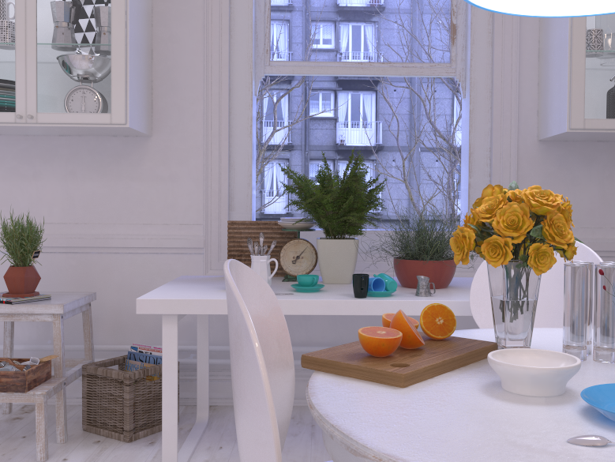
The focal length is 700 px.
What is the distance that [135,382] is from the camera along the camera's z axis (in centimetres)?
277

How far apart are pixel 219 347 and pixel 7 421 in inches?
36.7

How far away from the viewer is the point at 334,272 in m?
2.70

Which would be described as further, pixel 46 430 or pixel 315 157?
pixel 315 157

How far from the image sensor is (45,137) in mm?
3278

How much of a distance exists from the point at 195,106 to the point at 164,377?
1.42m

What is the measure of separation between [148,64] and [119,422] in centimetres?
156

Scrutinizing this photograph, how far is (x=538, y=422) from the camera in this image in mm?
957

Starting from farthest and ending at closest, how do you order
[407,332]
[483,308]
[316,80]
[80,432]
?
1. [316,80]
2. [80,432]
3. [483,308]
4. [407,332]

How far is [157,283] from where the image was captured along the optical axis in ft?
10.8

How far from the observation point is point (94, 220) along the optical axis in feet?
10.8

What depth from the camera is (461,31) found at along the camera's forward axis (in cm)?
335

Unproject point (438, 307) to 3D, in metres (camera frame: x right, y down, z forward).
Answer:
(0.27, 0.16, 1.43)

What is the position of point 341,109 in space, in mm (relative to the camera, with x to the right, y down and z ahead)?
(320, -1143, 6566)

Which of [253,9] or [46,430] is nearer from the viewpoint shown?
[46,430]

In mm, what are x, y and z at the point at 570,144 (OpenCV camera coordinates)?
(1230, -406, 3230)

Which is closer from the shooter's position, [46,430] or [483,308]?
[483,308]

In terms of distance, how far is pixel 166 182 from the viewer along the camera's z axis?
129 inches

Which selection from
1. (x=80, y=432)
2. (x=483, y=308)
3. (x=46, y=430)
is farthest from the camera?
(x=80, y=432)

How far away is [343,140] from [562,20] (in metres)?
3.74

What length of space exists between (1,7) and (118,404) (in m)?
1.66

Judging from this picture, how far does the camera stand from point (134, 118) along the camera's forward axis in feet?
9.73

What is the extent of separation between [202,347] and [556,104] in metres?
1.83
